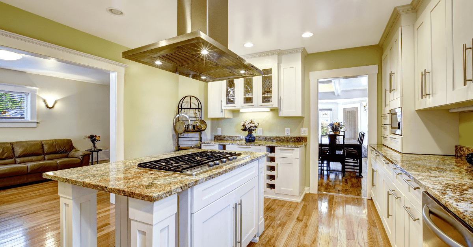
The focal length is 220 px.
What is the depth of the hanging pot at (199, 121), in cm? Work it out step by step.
Opposite edges: (194, 113), (206, 126)
Physical size ≈ 34.0 cm
Size in pixels = √((206 - 194)² + (126 - 113)²) = 18 px
Depth = focal length × physical size / size in pixels = 220 × 34.0 / 18 = 415.6 cm
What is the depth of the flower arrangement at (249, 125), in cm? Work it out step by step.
Opposite edges: (241, 124), (258, 124)
Physical size ≈ 30.4 cm
Size in pixels = 258 - 241 = 17 px
Depth = focal length × physical size / size in pixels = 220 × 30.4 / 17 = 393.4 cm
